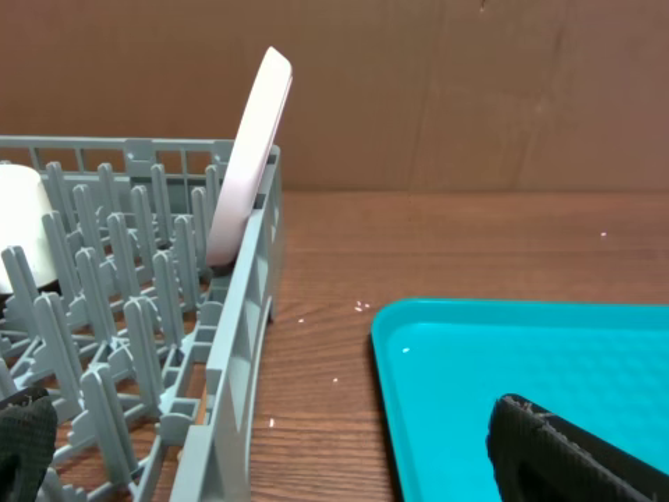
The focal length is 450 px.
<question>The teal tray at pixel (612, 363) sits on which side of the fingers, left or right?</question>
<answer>right</answer>
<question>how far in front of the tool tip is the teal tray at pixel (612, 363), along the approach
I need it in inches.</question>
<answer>7.7</answer>
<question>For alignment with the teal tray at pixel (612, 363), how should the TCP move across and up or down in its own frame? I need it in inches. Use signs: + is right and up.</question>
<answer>10.0, -5.9</answer>
